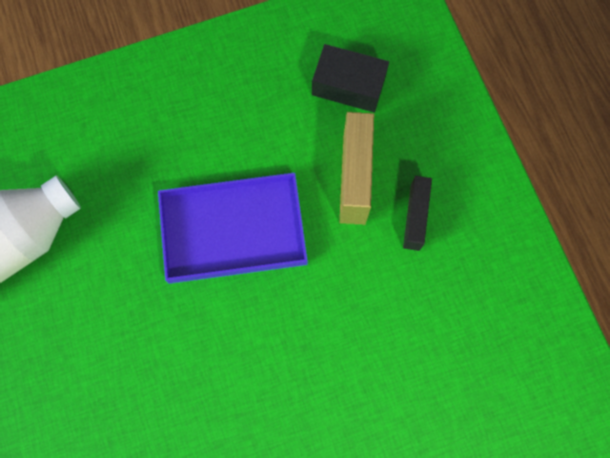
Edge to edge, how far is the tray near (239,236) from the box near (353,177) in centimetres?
3.0cm
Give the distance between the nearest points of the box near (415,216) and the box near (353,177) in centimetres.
3.2cm
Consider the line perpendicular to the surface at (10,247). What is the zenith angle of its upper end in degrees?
47°
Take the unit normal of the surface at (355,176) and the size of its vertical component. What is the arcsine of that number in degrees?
90°
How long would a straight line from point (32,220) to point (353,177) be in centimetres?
23.4cm
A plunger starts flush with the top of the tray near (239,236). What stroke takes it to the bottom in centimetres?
1.1cm
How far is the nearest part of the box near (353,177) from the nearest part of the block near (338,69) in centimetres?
2.3cm
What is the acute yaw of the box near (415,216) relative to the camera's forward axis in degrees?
10°
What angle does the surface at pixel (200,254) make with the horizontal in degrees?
0°
